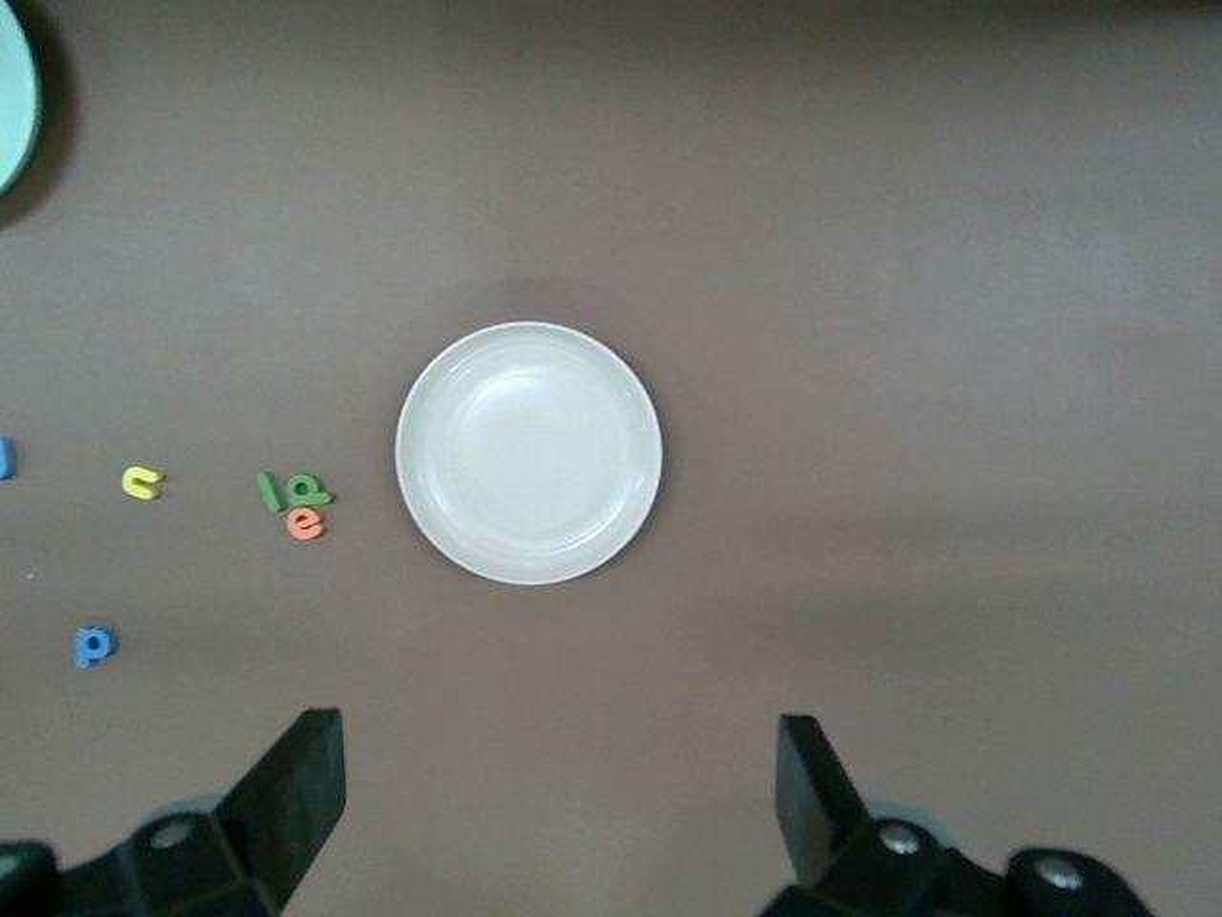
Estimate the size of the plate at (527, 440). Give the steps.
Physical size ≈ 20.1 cm
Edges: (396, 452), (661, 452)
Size in the image = 661 − 396 = 265 px
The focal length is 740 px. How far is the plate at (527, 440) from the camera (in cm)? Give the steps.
Distance = focal length × physical size / size in the image = 740 × 20.1 / 265 = 56.1 cm
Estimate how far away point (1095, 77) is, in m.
0.545
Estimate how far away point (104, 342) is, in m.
0.566
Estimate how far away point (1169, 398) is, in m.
0.578
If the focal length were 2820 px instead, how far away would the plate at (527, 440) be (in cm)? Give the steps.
Distance = focal length × physical size / size in the image = 2820 × 20.1 / 265 = 213.9 cm
